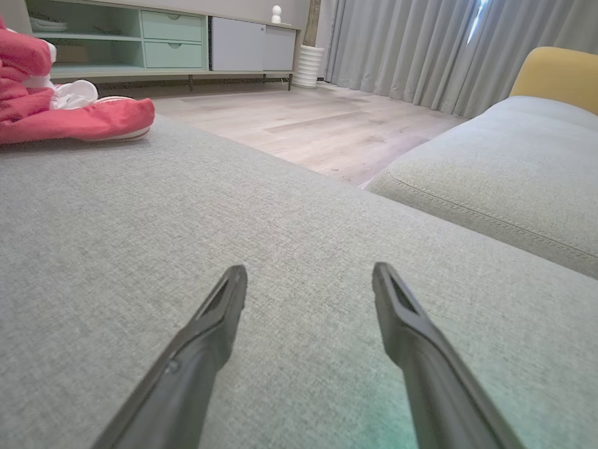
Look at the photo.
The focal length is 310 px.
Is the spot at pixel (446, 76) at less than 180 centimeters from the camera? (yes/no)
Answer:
no
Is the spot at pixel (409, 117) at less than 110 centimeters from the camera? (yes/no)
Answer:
no
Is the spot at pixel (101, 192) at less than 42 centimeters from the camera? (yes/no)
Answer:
yes
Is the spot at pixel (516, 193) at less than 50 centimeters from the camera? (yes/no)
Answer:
yes
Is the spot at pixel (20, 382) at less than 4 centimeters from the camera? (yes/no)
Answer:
no
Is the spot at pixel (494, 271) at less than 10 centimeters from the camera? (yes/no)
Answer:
no
